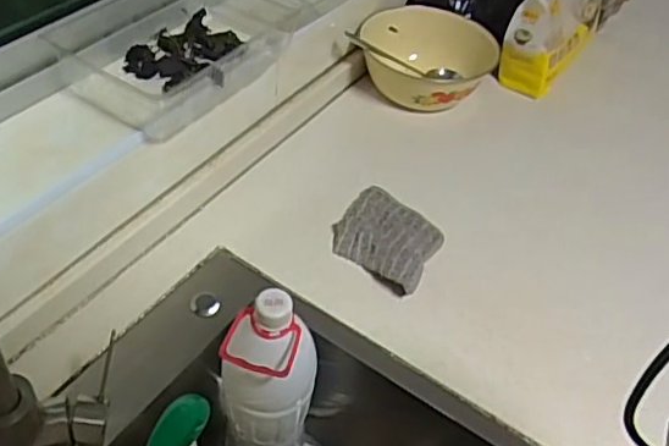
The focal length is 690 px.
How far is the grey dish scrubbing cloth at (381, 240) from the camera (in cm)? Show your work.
Edge pixels: (333, 224), (421, 278)
True span ~ 11.9 cm
Span in the image = sqrt((421 - 333)**2 + (278 - 224)**2) = 103 px
Distance from the camera = focal length * true span / span in the image = 690 * 11.9 / 103 = 79.7 cm
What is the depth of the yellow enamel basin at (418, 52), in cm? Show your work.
Edge pixels: (355, 44), (498, 44)
True span ~ 21.7 cm
Span in the image = 498 - 355 = 143 px
Distance from the camera = focal length * true span / span in the image = 690 * 21.7 / 143 = 104.7 cm
